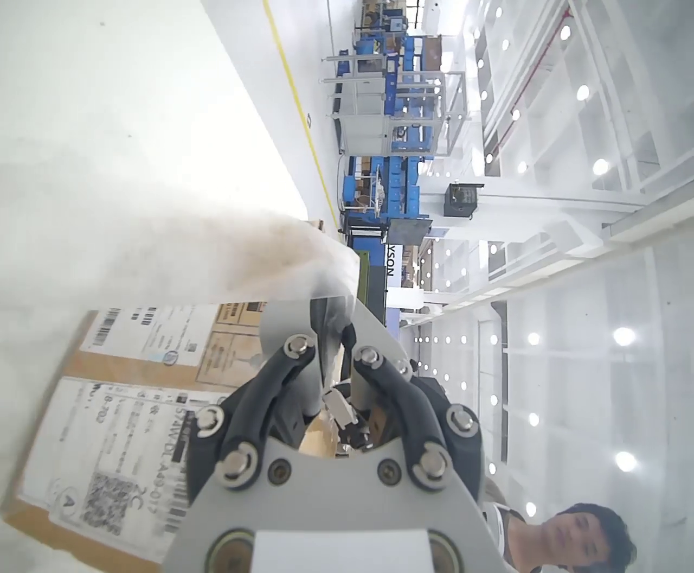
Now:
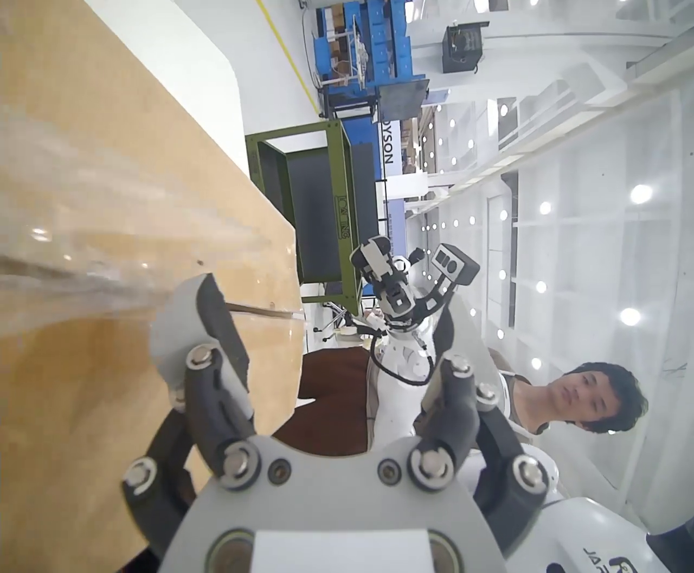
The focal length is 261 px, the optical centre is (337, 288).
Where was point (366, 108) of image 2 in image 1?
[378, 232]
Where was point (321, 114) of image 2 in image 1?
[340, 229]
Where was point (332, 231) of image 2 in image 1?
hidden
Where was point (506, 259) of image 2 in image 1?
[497, 384]
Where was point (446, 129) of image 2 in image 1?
[442, 257]
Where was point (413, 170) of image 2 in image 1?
[410, 285]
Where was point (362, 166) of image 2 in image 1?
[376, 283]
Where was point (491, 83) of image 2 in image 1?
[483, 228]
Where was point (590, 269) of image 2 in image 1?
[581, 405]
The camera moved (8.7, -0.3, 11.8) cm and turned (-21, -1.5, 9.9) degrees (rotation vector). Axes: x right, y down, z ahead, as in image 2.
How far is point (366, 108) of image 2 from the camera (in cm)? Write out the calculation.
In image 1: (378, 232)
Lens distortion: small
Corrected for the turn = (378, 232) rotated by (21, 1.5, -9.9) degrees = (371, 109)
Shift in x = 371 − 366 = 5 px, too small to triangulate
Depth ≈ 458.8 cm
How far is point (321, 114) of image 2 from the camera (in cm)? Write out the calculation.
In image 1: (340, 229)
Lens distortion: small
Corrected for the turn = (340, 229) rotated by (21, 1.5, -9.9) degrees = (327, 114)
Shift in x = 327 − 321 = 6 px, too small to triangulate
Depth ≈ 440.3 cm
